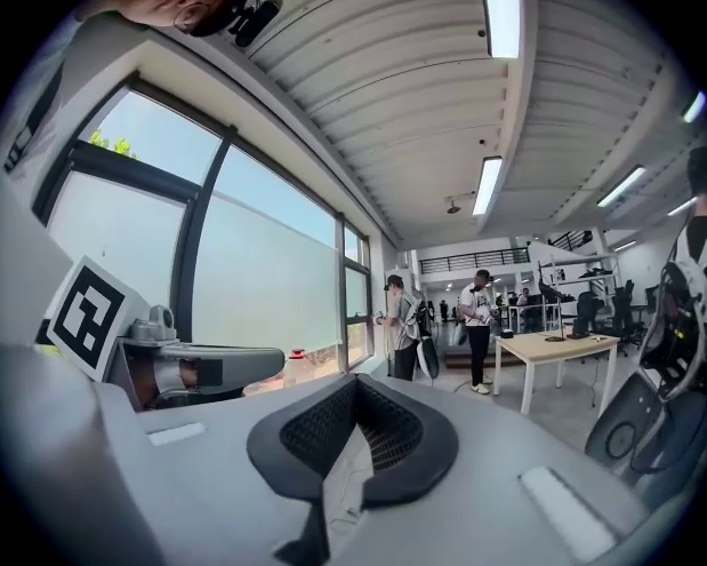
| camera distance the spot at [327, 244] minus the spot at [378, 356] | -68 centimeters. |
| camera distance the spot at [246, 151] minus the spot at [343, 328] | -99 centimeters. |
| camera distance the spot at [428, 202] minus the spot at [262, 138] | 145 centimeters. |
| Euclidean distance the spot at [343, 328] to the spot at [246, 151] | 207 centimeters. |
